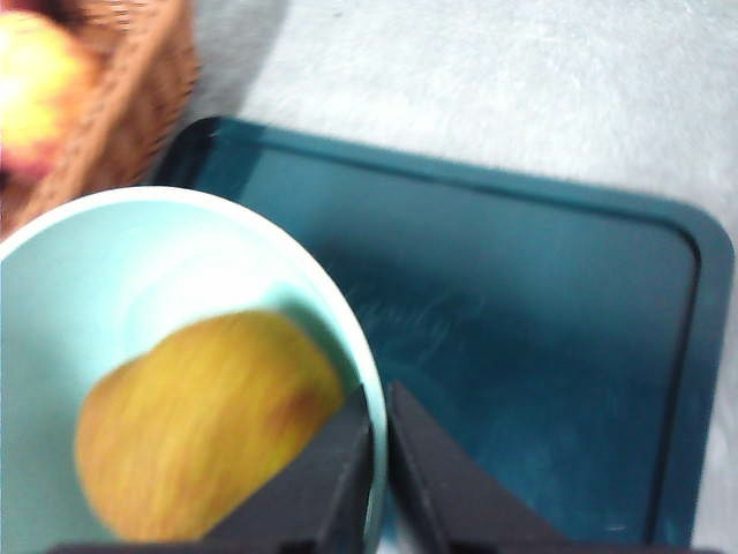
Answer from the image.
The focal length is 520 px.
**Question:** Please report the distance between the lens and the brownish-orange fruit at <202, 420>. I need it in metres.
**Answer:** I'd estimate 0.114 metres.

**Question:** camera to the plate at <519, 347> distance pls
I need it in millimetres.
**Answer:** It's 213 millimetres away.

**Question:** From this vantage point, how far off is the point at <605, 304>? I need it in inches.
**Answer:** Close to 8.3 inches.

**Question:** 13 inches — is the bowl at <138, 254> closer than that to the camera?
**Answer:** yes

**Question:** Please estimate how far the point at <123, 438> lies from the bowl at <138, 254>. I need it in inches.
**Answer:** Somewhere around 1.9 inches.

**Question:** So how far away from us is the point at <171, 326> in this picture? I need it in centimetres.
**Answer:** The camera is 15.6 centimetres from the point at <171, 326>.

